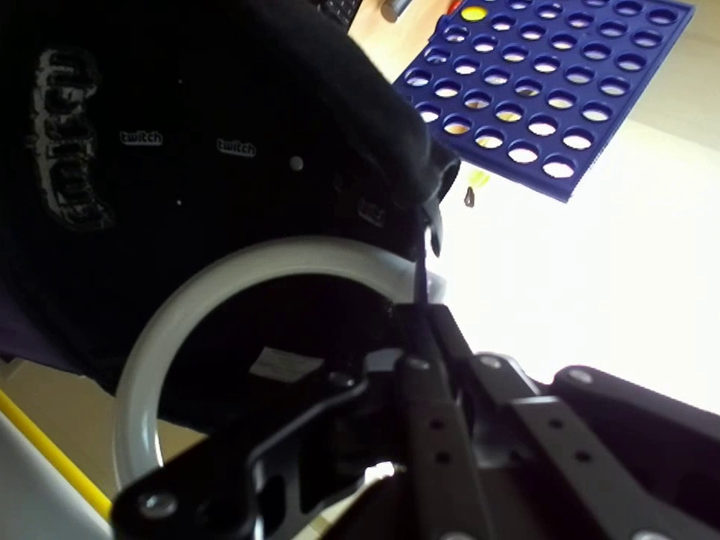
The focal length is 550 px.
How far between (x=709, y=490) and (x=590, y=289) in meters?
1.180

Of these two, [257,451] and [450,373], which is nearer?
[257,451]

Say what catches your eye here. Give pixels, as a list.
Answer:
- curved white hook [157, 352]

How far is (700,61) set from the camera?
1471mm

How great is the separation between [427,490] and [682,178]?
143.5 cm

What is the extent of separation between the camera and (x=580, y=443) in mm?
94

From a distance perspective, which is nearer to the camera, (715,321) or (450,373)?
(450,373)

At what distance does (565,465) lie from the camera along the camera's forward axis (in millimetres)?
89

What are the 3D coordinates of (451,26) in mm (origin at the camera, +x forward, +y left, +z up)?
(566, -92, 247)

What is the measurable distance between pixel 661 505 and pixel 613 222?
130.8 centimetres

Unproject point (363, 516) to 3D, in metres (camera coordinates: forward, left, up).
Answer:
(0.085, 0.000, -0.038)

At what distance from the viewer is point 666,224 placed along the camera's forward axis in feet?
4.099

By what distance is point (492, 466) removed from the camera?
100mm

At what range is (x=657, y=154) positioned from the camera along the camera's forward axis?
1.343 meters

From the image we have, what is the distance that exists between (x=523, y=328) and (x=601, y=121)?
30.05 inches

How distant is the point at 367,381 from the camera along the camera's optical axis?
125 millimetres

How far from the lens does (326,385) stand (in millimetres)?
116

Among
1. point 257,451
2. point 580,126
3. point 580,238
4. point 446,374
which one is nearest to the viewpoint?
point 257,451
